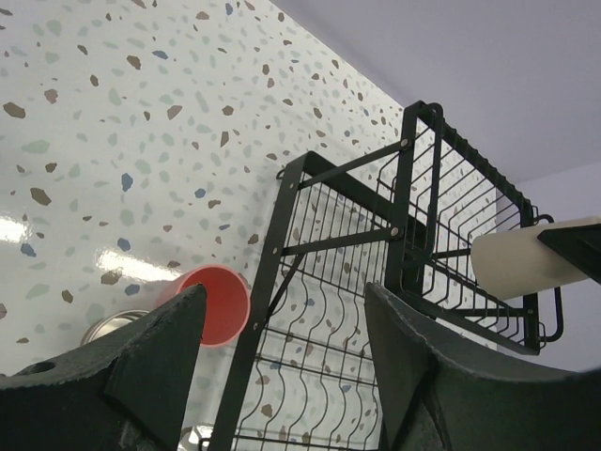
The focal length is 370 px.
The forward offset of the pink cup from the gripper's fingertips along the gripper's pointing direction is 12 centimeters.
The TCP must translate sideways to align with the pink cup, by 7 centimeters to the left.
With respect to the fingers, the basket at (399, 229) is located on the right.
